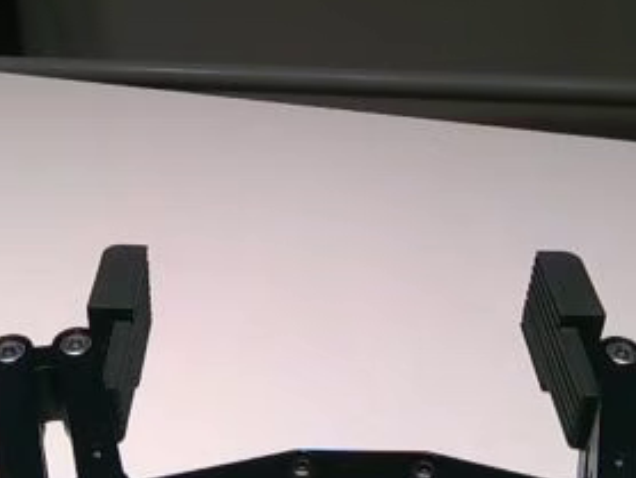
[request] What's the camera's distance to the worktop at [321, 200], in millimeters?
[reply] approximately 399 mm
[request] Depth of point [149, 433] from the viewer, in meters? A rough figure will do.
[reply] approximately 0.29 m
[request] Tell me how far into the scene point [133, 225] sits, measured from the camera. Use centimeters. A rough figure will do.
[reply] approximately 38 cm
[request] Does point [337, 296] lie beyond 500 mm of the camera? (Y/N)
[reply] N
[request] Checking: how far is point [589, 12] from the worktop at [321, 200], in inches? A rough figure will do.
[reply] approximately 24 in
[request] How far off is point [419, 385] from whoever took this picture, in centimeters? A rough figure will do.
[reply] approximately 31 cm
